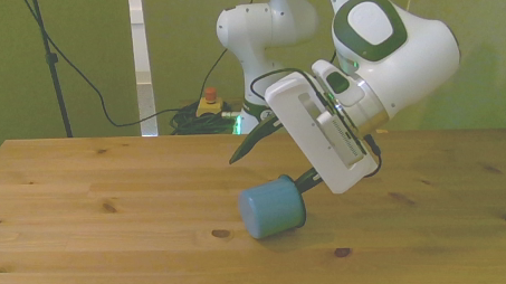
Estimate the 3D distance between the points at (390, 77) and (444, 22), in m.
0.100
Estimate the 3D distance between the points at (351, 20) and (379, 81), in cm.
9.6
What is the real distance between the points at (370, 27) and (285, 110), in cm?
15.9
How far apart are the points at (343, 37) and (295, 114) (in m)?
0.129
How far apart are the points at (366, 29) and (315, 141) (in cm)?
16.8
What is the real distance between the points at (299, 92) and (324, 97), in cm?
3.5
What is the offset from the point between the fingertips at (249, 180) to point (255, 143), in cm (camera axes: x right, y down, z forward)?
0.5, -5.6, -3.2
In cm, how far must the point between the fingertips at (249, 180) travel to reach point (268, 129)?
9.1
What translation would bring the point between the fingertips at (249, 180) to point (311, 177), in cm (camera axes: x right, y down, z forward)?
9.3, -0.6, -1.6
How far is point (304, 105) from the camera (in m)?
0.632
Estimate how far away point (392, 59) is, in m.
0.600
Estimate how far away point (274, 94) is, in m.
0.626
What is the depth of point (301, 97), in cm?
62.8
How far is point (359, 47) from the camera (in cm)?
61.5
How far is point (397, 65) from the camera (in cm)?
59.5
